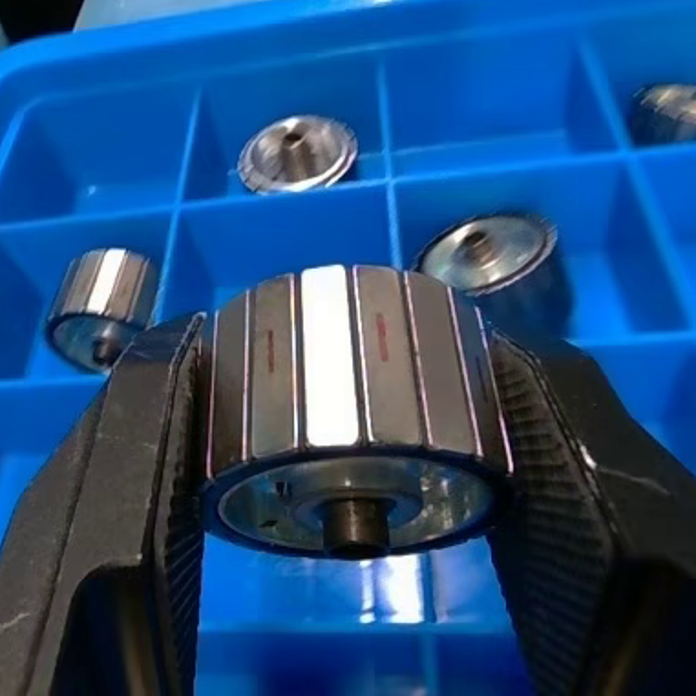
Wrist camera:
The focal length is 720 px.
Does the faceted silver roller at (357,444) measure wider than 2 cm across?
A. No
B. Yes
B
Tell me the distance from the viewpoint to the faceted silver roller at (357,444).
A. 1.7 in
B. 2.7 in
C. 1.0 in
B
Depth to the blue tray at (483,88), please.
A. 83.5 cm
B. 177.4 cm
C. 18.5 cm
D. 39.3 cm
C
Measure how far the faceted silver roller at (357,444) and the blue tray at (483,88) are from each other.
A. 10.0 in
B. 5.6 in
B
